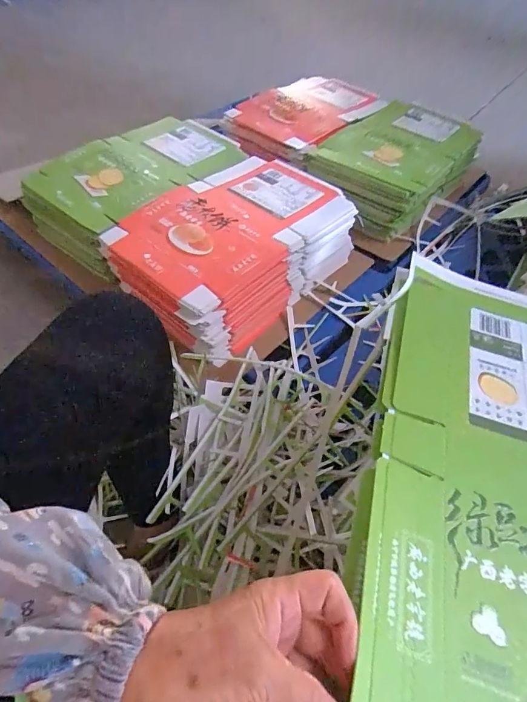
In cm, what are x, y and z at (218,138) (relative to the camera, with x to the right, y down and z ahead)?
(-12.0, -56.4, 106.0)

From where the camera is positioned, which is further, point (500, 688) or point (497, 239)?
point (497, 239)

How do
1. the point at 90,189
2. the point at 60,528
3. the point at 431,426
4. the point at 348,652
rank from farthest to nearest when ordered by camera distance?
1. the point at 90,189
2. the point at 431,426
3. the point at 60,528
4. the point at 348,652

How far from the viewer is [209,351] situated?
29.64 inches

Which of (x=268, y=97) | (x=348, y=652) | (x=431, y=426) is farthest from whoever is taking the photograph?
(x=268, y=97)

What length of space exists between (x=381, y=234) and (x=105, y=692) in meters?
0.999

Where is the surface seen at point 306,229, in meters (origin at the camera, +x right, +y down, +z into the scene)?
(0.085, -0.240, 0.789)

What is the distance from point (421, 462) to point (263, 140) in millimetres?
1066

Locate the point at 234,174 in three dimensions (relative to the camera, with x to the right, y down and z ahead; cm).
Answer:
(-6.6, -40.5, 91.4)

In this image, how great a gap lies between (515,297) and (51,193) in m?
0.903

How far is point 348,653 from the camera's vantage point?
0.227 m

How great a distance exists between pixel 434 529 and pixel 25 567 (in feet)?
0.873

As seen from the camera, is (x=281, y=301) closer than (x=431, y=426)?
No

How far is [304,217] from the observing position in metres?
0.807

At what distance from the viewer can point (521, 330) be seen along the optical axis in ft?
1.389

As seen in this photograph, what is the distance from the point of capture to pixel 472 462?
32.9cm

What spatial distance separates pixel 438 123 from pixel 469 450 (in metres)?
1.162

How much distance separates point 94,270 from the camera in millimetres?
965

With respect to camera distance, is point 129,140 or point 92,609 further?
point 129,140

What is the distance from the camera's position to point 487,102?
2.064 meters

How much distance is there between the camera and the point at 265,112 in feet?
3.813

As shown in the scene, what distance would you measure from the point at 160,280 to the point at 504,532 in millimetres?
602

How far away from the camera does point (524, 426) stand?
354 millimetres
